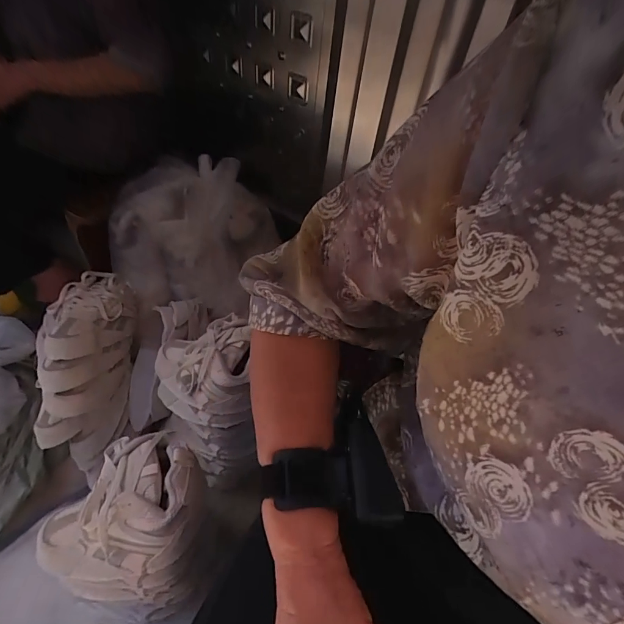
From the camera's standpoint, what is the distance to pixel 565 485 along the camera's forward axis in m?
0.18

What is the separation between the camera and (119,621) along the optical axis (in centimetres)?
59.6

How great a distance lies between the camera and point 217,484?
0.70 metres

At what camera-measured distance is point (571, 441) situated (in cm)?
17.3

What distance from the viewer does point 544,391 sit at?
7.05 inches

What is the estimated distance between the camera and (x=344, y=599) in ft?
0.76

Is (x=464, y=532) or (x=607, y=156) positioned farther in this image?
(x=464, y=532)

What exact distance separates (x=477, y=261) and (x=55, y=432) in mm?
759

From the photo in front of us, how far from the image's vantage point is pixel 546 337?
17.2 centimetres

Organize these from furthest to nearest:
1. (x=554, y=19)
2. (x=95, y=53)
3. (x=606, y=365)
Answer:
(x=95, y=53) → (x=606, y=365) → (x=554, y=19)

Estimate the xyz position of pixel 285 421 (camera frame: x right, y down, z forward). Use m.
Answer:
(-0.018, 0.075, 0.263)

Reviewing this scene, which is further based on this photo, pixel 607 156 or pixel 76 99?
pixel 76 99

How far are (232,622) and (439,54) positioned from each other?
63.2cm

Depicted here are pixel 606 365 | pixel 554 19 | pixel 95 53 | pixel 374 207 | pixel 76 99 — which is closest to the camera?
pixel 554 19

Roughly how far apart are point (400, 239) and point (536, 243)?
7.1 cm

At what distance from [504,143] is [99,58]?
2.801ft

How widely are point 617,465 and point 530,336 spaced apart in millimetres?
65

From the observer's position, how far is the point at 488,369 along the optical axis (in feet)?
0.62

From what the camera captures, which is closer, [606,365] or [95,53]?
[606,365]

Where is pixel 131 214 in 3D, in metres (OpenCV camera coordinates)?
(-0.378, -0.204, 0.808)

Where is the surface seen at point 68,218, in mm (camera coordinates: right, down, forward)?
(-538, -207, 851)

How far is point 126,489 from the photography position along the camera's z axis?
16.70 inches

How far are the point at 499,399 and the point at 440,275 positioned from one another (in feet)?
0.24
